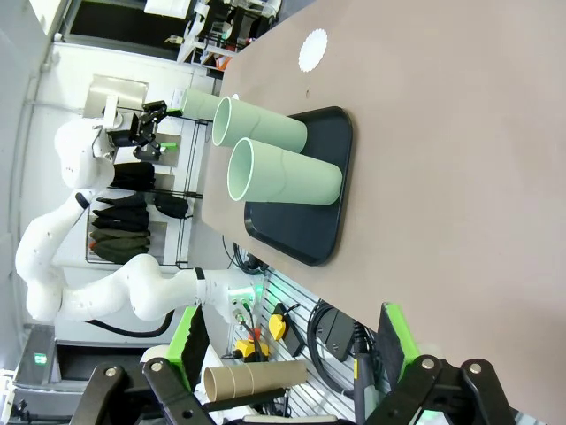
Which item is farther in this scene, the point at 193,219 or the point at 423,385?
the point at 193,219

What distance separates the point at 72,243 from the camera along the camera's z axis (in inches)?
143.17

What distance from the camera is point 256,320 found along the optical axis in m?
0.967

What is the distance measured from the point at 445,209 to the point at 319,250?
0.768ft

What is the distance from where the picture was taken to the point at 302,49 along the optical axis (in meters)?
0.619

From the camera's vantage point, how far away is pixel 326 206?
51.3cm

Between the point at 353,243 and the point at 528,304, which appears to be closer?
the point at 528,304

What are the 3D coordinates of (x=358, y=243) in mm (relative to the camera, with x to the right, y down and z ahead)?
(106, 33, 447)

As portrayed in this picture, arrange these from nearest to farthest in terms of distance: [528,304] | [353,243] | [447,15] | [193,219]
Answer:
[528,304]
[447,15]
[353,243]
[193,219]

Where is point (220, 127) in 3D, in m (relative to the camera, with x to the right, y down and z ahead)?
(-0.113, -0.167, 0.551)

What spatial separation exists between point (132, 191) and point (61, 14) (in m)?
2.879

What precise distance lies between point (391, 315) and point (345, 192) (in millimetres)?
360

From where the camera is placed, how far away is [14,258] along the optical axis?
322.1cm

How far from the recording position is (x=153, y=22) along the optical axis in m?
3.698

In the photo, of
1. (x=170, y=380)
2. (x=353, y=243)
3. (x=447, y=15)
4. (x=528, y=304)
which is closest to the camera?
(x=170, y=380)

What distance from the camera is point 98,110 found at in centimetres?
354.3

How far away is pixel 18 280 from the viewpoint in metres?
3.335

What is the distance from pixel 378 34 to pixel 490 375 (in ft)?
1.603

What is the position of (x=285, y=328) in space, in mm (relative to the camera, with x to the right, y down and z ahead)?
(4, 290, 830)

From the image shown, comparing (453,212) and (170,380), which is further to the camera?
(453,212)

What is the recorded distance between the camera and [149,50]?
374.4cm

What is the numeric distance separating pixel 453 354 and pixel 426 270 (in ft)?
0.338

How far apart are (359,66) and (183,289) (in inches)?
29.60
